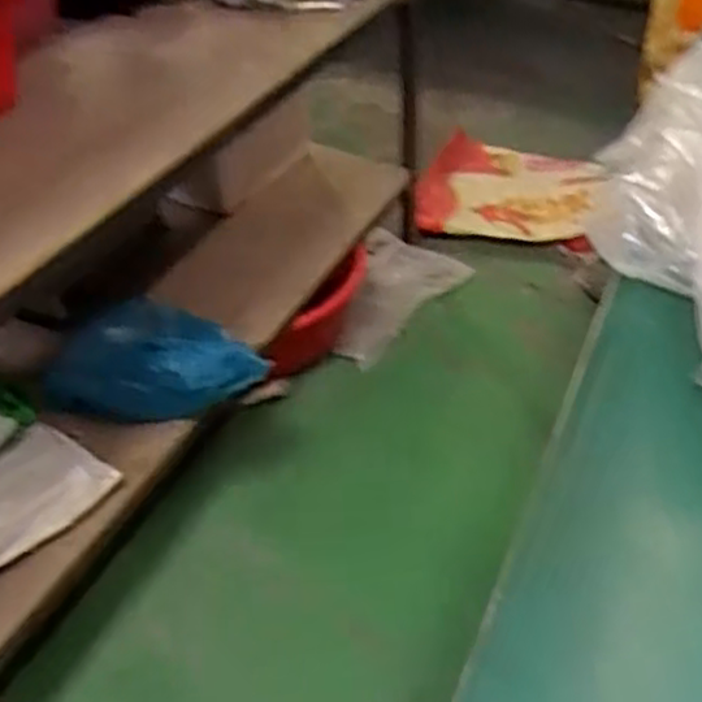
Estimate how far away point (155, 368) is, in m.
1.173
